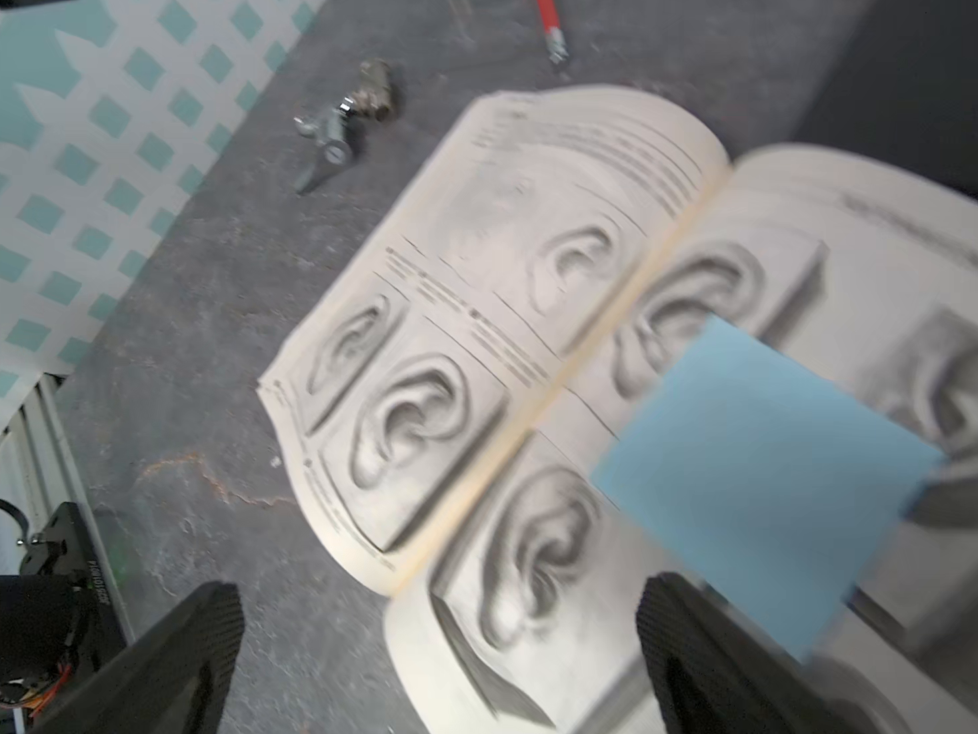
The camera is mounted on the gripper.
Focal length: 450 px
[request] What's the lateral misalignment of the book relative to the jaws, in centimetres?
[reply] Right by 6.4 centimetres.
[request] The gripper needs to line up with the blue sticky note; what side-to-side move does that take, in centimetres?
[reply] Right by 11.7 centimetres.
[request] In the gripper frame, what's the up/down move from the current aim to the book, in centimetres?
[reply] Up by 4.4 centimetres.
[request] How far does the book lie from the point of view of this shot, in centimetres?
[reply] 21.7 centimetres.
[request] how much further forward from the jaw tips to the blue sticky note
Answer in centimetres.
[reply] 7.0 centimetres.
